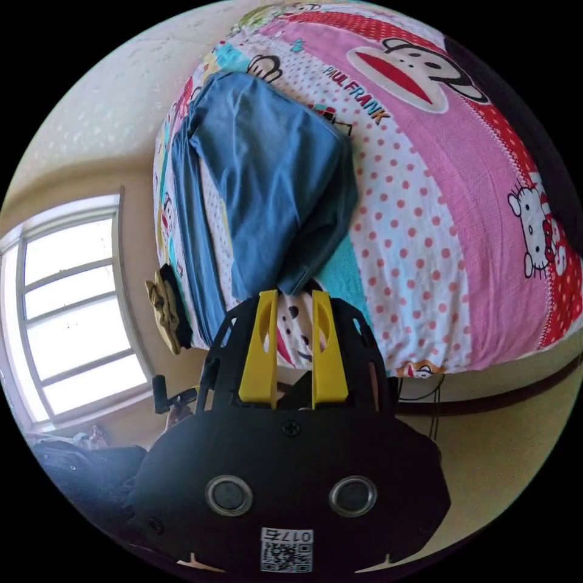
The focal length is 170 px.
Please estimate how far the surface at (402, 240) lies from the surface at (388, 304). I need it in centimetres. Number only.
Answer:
5.6
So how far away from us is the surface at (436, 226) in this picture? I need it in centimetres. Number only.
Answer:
9.5
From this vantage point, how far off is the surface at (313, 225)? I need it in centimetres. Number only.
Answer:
15.3
